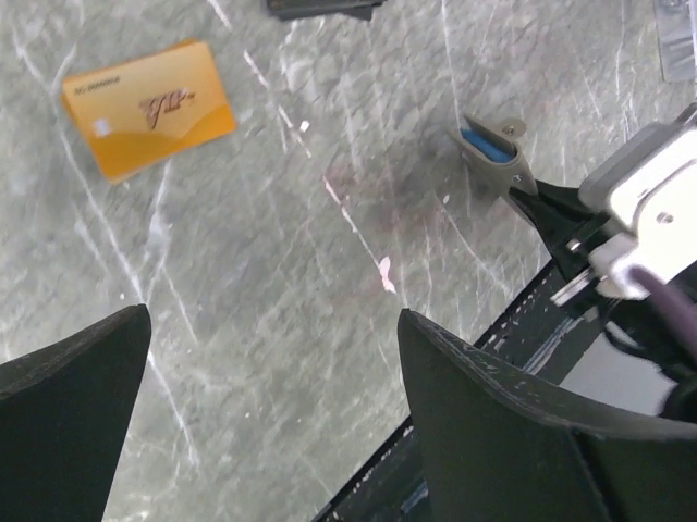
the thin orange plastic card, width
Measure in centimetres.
5.5 centimeters.

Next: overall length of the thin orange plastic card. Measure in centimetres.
8.6 centimeters.

